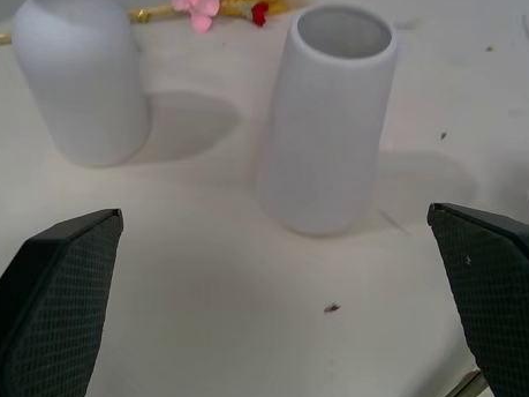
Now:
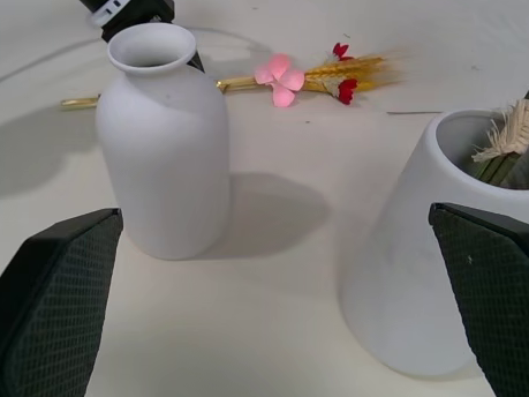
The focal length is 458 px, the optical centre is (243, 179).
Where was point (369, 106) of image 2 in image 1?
[281, 28]
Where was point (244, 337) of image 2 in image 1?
[164, 225]
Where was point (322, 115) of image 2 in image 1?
[236, 37]
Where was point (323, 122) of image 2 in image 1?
[237, 44]
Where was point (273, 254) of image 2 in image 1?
[190, 158]
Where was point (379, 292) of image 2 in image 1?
[267, 172]
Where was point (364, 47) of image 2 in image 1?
out of view
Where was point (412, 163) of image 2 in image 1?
[277, 56]
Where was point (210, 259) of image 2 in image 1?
[134, 165]
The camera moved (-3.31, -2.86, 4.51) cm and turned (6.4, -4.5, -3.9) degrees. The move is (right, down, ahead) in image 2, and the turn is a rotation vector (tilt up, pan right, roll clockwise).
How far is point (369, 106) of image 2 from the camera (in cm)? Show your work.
Match in image 1: (281, 28)
Lens distortion: small
Without the rotation = (281, 28) rotated by (-6.4, 4.5, 3.9) degrees = (324, 86)
Parallax in x = 324 - 369 = -45 px
Pixels from centre = 324 - 243 = 81 px
Depth = (focal length * move right - pixels from centre * move ahead) / parallax = (458 * (-3.31) - 81 * 4.51) / (-45) = (-1515.98 - 365.31) / (-45) = -1881.29 / (-45) = 41.8 cm
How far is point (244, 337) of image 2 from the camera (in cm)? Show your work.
Match in image 1: (164, 225)
Lens distortion: small
Without the rotation = (164, 225) rotated by (-6.4, 4.5, 3.9) degrees = (195, 272)
Parallax in y = 272 - 337 = -65 px
Pixels from centre = 272 - 179 = 93 px
Depth = (focal length * move down - pixels from centre * move ahead) / parallax = (458 * (-2.86) - 93 * 4.51) / (-65) = (-1309.88 - 419.43) / (-65) = -1729.31 / (-65) = 26.6 cm
